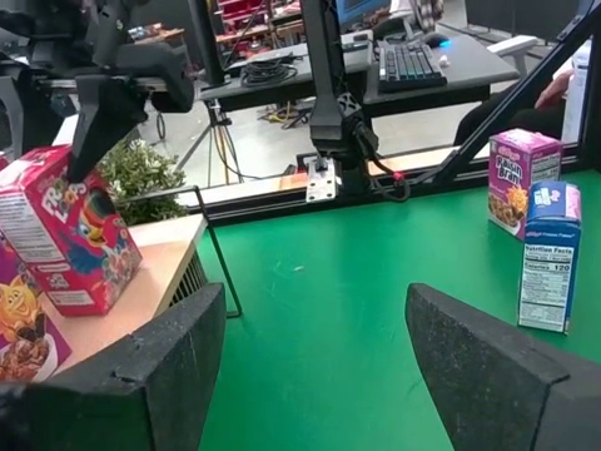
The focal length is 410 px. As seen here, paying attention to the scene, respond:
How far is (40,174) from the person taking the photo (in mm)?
261

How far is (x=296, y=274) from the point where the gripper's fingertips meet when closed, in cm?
44.4

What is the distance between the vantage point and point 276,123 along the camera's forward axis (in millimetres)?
3821

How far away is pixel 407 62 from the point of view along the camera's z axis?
1114 millimetres

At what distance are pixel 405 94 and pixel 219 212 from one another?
547 millimetres

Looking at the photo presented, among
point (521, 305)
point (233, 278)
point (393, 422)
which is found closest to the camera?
point (393, 422)

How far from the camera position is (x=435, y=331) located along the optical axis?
0.298 feet

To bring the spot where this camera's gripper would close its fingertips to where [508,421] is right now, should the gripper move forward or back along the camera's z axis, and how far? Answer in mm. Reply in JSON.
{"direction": "back", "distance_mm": 42}

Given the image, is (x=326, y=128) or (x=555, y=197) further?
(x=326, y=128)

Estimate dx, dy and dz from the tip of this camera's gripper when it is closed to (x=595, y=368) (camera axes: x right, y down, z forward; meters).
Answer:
(0.041, 0.002, -0.046)

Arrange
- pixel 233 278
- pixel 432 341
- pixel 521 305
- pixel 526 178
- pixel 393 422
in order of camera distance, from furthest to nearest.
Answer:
pixel 233 278, pixel 526 178, pixel 521 305, pixel 393 422, pixel 432 341

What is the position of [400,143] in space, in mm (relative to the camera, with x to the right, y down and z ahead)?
(706, -584, 2934)

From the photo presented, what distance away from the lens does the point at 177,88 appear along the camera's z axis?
0.304 metres

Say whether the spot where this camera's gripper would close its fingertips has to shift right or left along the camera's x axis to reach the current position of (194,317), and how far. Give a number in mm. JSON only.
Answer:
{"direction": "left", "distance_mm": 26}

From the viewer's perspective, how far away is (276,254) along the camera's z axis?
60.2 cm

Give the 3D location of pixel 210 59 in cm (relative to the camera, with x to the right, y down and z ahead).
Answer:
(-24.0, -44.4, 107.5)

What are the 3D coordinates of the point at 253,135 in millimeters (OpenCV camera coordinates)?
(-434, -821, 3716)

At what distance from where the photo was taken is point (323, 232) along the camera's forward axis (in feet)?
2.060

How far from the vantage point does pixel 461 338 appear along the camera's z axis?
0.080m

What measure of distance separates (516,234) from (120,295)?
0.467 meters

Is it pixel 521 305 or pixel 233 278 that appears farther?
pixel 233 278

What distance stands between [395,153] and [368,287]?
8.082ft

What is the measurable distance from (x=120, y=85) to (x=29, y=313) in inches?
6.81

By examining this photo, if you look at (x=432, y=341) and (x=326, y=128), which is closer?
(x=432, y=341)

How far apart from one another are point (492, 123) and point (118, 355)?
65.2 cm

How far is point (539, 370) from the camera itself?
0.208 ft

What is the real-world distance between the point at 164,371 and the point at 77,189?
0.899 ft
